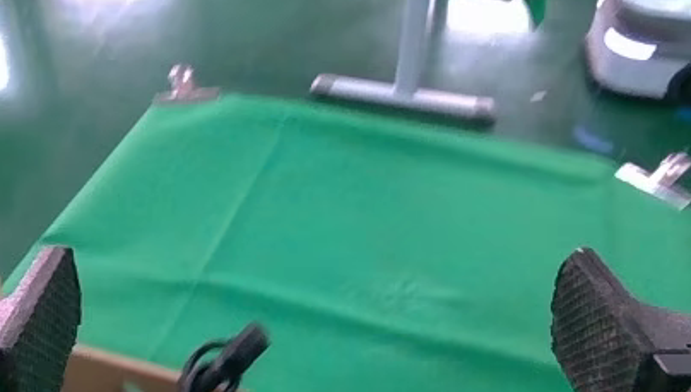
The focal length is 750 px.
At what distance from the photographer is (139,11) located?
251.4 centimetres

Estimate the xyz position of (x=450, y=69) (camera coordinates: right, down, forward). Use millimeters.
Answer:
(314, -386, 2349)

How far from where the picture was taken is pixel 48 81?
2.13 metres

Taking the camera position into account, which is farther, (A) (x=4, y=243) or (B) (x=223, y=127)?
(A) (x=4, y=243)

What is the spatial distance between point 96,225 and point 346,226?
22.9 cm

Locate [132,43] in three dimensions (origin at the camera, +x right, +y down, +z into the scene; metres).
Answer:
(-0.680, -0.483, 2.332)

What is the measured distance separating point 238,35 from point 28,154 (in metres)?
0.84

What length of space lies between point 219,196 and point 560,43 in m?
2.05

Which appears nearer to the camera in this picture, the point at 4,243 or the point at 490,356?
the point at 490,356

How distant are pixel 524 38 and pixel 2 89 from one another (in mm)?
1649

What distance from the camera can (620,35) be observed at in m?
2.19

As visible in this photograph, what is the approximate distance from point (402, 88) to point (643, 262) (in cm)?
147.3

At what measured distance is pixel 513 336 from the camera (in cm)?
60.8

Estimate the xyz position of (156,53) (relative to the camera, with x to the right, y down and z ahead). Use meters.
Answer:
(-0.593, -0.441, 2.294)

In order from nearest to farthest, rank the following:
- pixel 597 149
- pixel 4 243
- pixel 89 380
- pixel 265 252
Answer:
pixel 89 380
pixel 265 252
pixel 4 243
pixel 597 149

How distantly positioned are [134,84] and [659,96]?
151.9 cm

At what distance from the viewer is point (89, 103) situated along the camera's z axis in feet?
6.74

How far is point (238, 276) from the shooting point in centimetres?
62.8

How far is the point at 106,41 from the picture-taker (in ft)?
7.65

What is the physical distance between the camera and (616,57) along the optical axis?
7.188 ft

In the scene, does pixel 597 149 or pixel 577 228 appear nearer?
pixel 577 228

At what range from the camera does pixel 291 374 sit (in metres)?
0.56

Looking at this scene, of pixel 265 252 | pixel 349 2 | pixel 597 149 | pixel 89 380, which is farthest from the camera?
pixel 349 2
